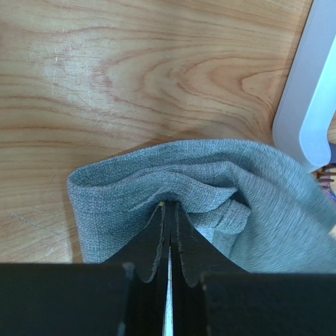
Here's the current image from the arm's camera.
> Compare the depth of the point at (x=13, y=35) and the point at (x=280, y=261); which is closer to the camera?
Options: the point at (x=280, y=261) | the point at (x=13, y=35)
the point at (x=13, y=35)
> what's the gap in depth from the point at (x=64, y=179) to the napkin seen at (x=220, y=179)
21 mm
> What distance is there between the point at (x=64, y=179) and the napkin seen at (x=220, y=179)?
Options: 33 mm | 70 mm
70 mm
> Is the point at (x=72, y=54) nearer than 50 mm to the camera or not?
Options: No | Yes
No
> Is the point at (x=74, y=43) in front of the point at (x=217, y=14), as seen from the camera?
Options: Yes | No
Yes
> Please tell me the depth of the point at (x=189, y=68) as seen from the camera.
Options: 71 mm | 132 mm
132 mm
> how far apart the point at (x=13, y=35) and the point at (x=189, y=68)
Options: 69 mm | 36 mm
69 mm
